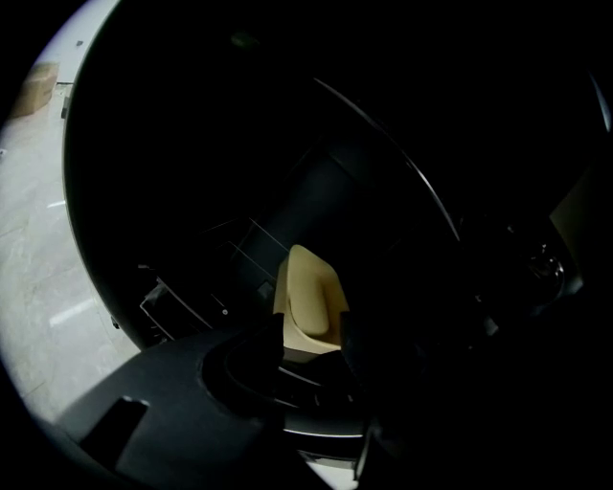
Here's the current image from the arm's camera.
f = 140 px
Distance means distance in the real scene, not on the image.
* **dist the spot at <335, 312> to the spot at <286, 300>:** 4.1 inches
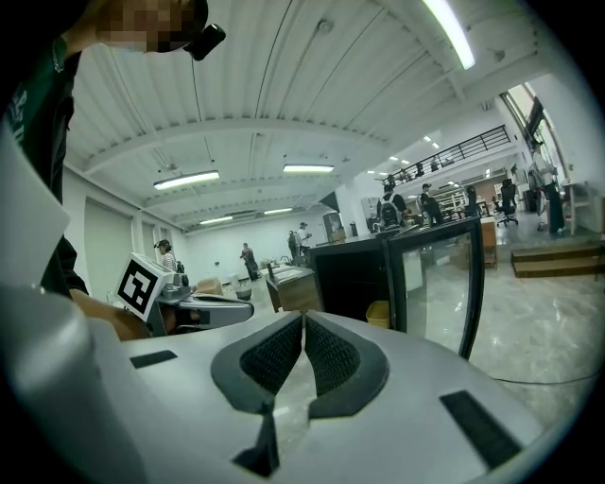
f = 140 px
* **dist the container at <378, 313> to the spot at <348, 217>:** 173.7 inches
